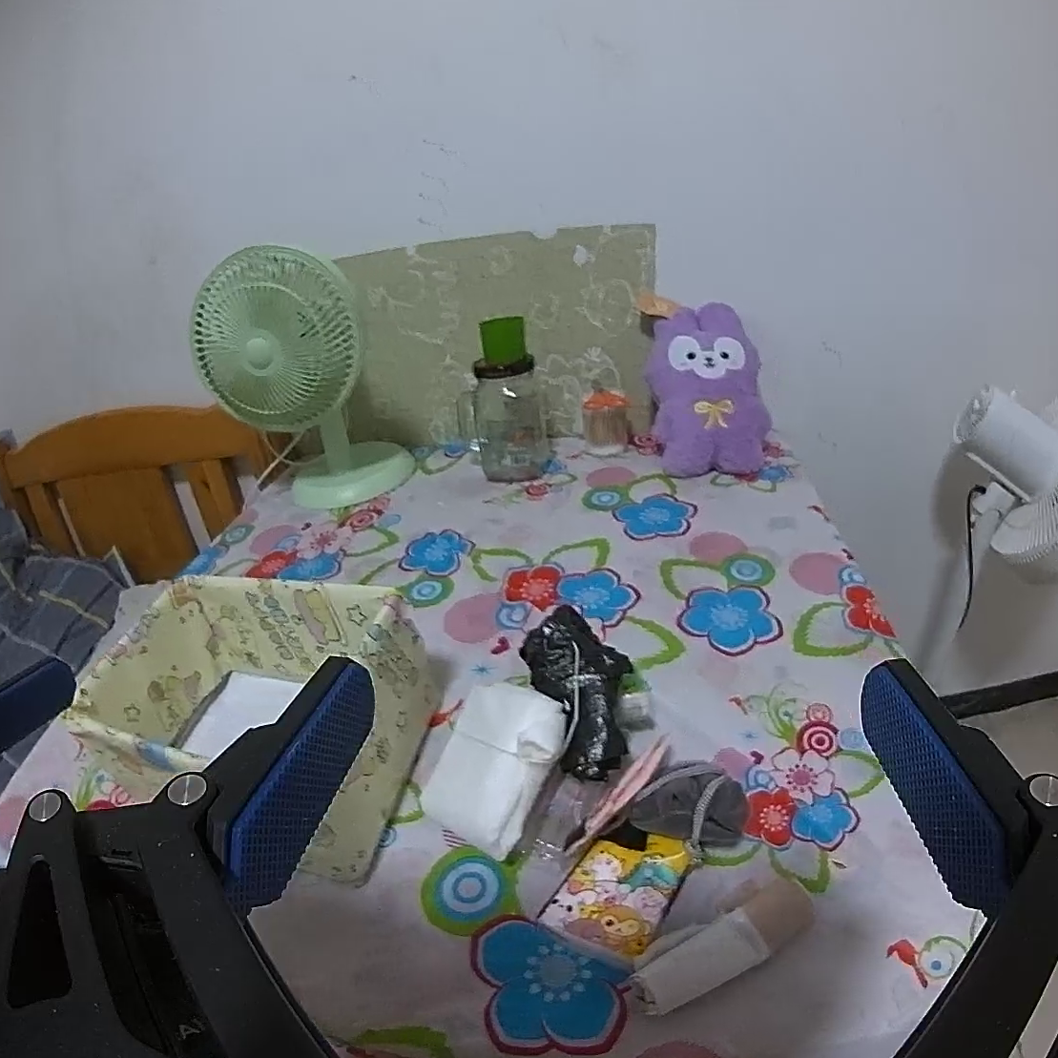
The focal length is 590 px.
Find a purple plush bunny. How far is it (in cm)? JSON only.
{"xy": [703, 364], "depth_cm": 66.8}
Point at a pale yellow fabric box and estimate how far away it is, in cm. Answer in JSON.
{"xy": [210, 627], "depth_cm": 36.0}
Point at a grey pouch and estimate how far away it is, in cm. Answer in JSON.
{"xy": [697, 803], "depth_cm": 24.9}
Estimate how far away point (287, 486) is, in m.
0.73
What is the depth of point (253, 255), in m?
0.49
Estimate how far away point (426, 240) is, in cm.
69.6
